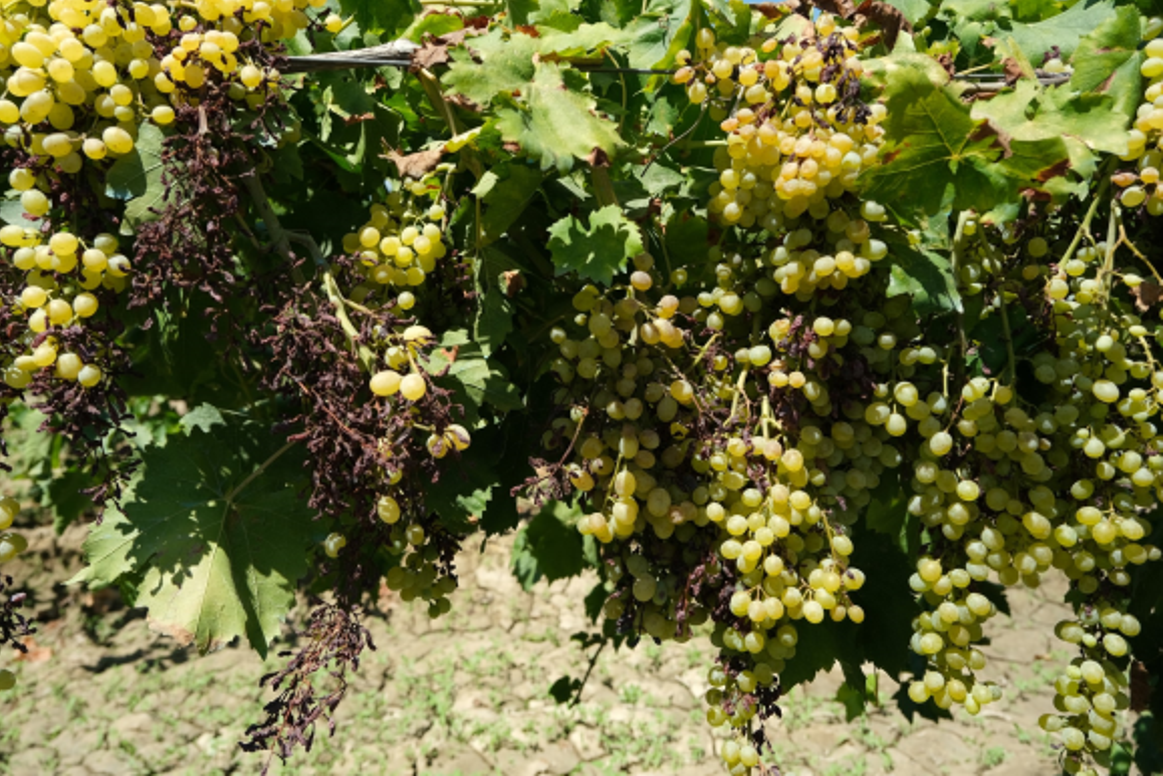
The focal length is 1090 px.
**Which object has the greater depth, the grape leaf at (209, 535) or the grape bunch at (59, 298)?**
grape leaf

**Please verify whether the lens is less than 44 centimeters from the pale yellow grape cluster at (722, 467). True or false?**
false

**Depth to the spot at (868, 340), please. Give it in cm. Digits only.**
65.7

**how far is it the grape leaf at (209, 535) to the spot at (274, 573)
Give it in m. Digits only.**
0.049

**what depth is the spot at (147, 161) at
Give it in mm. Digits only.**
639

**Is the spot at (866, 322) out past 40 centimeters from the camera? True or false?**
true

